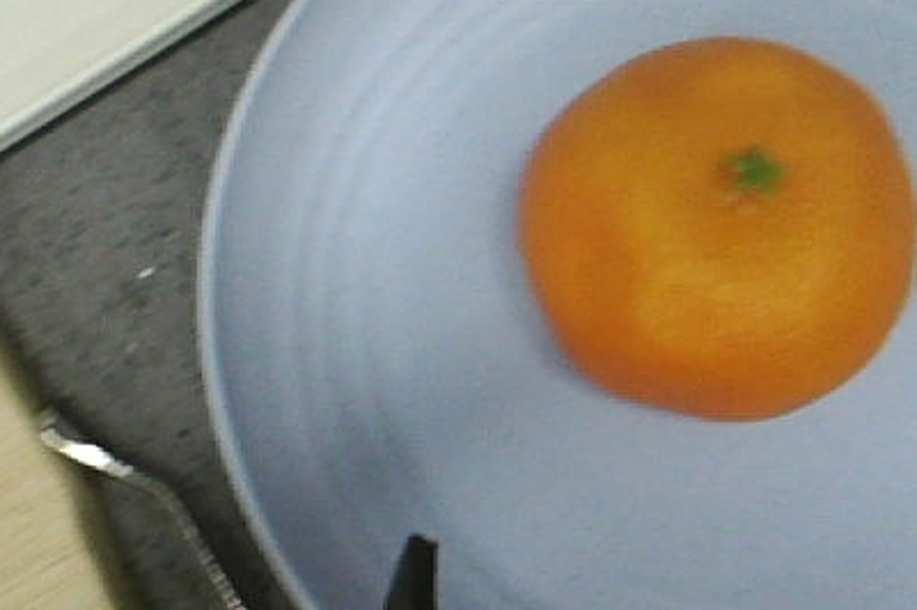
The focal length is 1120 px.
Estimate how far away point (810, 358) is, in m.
0.199
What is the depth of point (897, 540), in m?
0.241
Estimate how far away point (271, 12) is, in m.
0.276
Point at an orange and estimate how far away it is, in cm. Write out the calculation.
Position in the image: (718, 225)
Edge pixels: (660, 48), (781, 412)
Size in the image = sqrt((781 - 660)^2 + (412 - 48)^2) = 384 px
True size: about 7.1 cm
Depth = focal length * true size / size in the image = 1120 * 7.1 / 384 = 20.7 cm
